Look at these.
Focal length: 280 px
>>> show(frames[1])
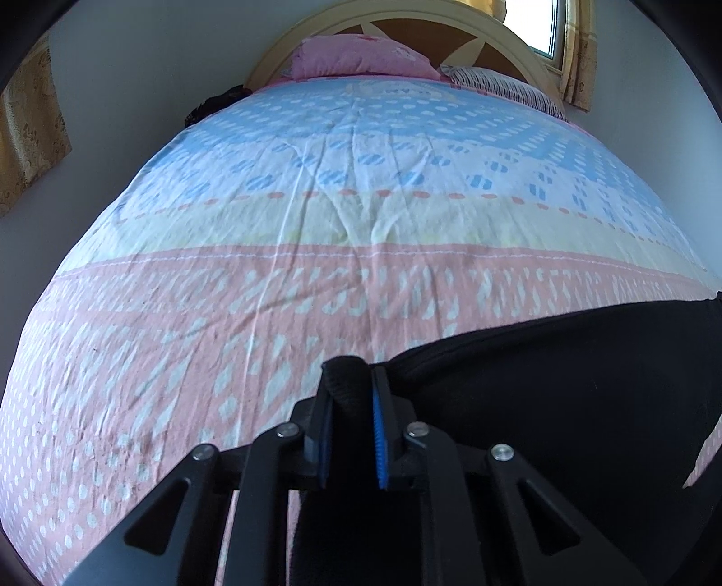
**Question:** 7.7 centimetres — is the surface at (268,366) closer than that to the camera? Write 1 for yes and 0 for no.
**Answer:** 0

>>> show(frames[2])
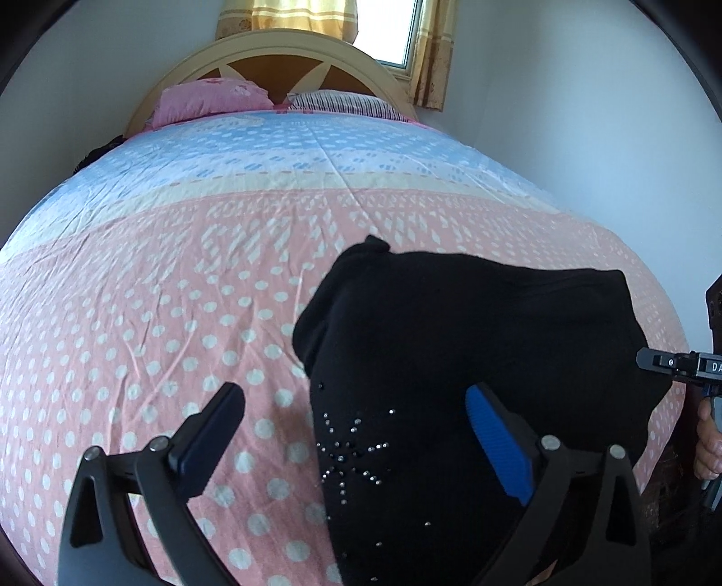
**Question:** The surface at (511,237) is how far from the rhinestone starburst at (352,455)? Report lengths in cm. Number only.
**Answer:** 31.5

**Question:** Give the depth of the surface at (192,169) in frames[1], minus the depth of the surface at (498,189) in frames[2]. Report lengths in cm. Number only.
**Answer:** -19.9

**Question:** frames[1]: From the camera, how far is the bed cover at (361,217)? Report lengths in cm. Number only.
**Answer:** 19.3

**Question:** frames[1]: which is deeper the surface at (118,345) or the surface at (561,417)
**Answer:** surface at (118,345)

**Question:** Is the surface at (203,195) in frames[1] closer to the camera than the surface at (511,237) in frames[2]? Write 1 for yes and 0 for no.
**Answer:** 1

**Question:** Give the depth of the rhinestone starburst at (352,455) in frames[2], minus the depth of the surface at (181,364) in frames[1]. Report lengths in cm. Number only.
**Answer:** -2.4

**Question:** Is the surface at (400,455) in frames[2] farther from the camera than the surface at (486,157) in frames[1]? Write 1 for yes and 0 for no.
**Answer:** 0

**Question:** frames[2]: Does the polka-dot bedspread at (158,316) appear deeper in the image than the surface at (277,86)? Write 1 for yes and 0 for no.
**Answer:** 0

